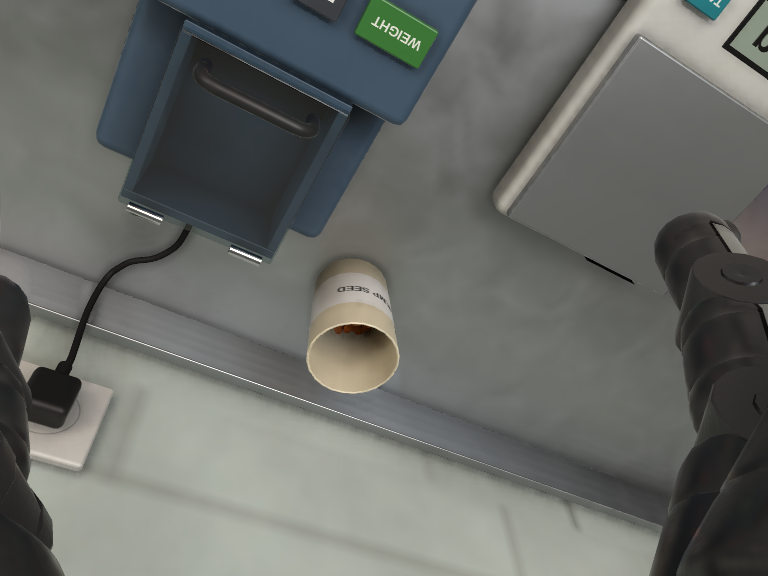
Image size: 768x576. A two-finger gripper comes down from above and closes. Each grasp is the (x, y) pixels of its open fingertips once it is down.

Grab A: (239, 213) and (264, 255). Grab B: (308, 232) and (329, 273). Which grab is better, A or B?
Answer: A

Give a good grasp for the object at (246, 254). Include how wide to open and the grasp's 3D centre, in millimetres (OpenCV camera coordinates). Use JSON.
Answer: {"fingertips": [[210, 228], [288, 244]], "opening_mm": 60, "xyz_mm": [-103, -39, 488]}

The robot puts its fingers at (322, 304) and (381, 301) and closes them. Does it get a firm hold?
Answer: No

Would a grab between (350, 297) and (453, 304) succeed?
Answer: No

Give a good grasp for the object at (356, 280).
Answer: [[302, 318], [403, 326]]

